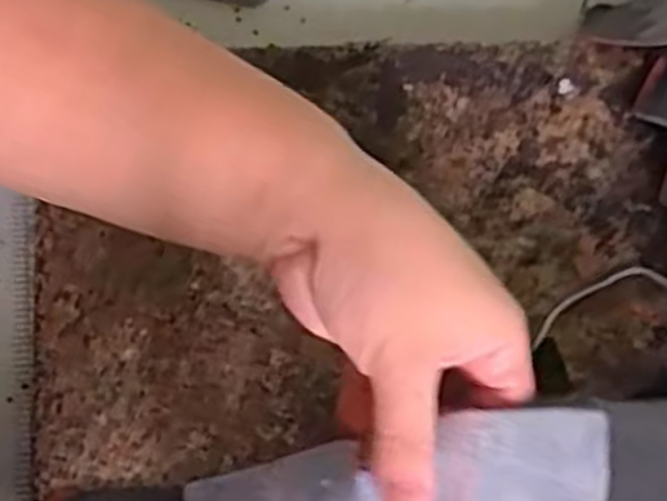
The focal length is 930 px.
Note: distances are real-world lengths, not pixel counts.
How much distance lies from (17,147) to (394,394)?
0.15 meters

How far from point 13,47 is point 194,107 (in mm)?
68

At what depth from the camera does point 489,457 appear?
0.33 meters

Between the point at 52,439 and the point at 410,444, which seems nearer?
the point at 410,444

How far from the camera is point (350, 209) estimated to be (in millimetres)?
311

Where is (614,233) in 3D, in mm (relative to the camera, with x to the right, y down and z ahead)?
(125, -9, 442)

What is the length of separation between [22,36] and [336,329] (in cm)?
14.8

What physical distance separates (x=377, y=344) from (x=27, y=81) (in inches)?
5.90

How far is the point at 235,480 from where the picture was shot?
36.8cm

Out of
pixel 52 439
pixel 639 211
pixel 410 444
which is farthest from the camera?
pixel 639 211

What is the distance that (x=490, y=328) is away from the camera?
32.6cm

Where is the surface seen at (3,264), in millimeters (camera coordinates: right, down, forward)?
(-152, 7, 413)

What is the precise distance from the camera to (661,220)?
1.465 feet

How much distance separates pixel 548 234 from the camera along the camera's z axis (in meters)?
0.44

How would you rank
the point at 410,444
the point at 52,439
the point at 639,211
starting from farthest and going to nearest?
the point at 639,211, the point at 52,439, the point at 410,444

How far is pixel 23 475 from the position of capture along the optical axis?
1.284 ft

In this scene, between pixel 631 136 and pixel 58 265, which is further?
pixel 631 136

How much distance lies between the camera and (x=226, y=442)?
384mm

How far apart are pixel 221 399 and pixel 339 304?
0.332 feet

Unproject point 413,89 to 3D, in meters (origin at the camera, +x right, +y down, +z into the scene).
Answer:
(0.037, -0.076, 0.443)

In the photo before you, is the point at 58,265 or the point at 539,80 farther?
the point at 539,80

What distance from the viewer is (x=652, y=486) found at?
0.34 meters

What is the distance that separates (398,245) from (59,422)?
162 mm
